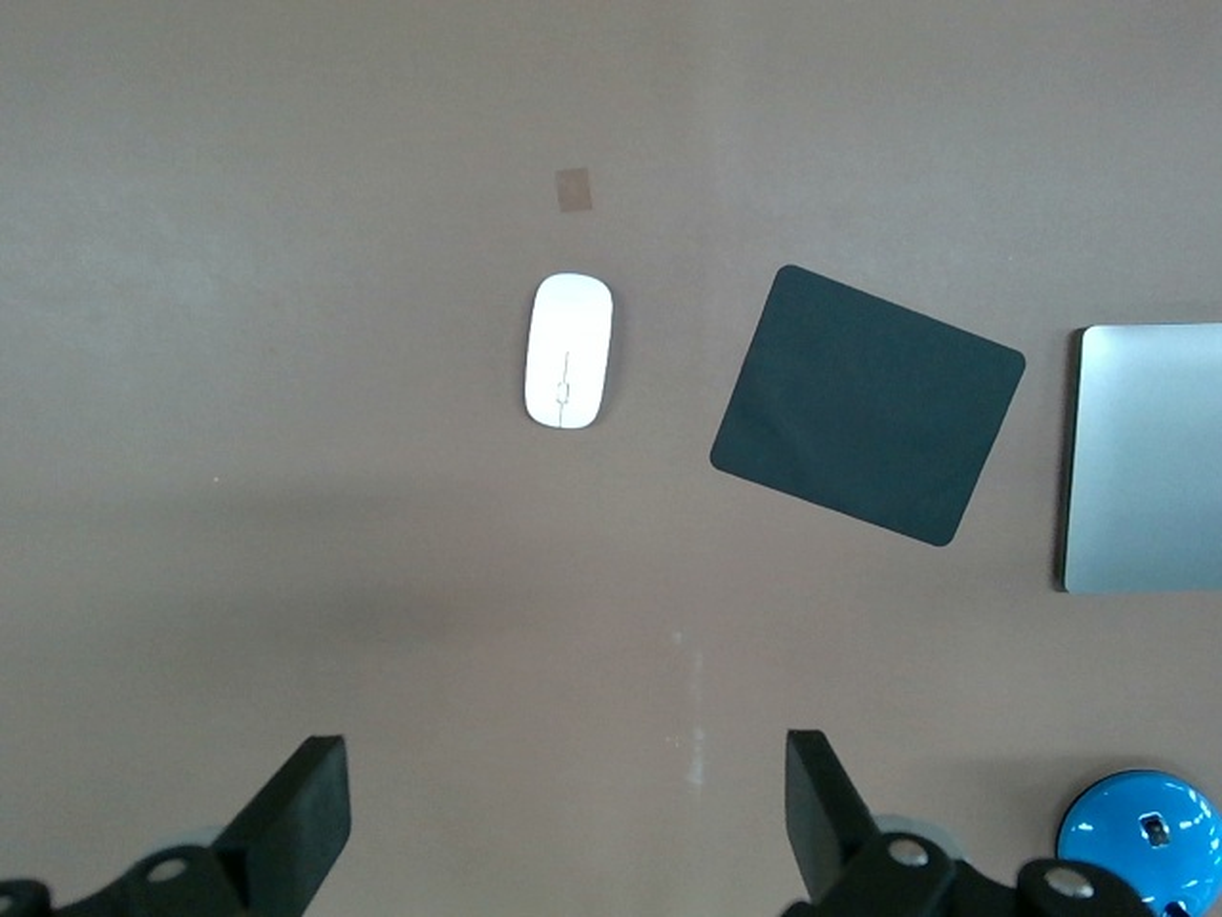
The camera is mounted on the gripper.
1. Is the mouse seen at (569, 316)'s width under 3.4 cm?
no
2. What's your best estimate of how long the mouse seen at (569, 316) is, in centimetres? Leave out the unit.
11.3
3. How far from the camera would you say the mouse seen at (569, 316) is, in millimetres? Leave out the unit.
548
